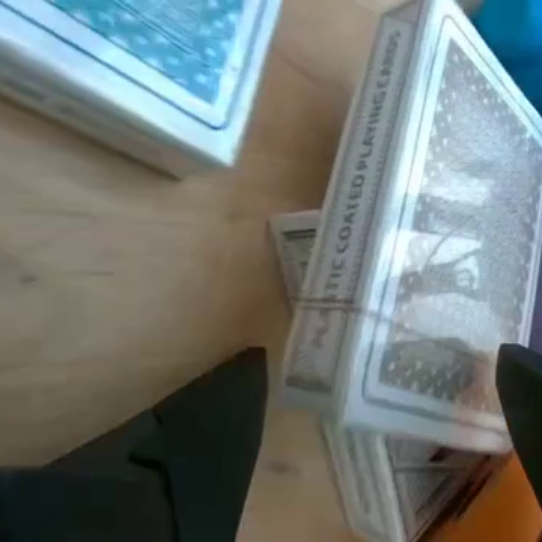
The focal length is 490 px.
from the fingertips, is the white playing-card box located at [429, 258] under 5 cm away
[a] No
[b] Yes
=> [b]
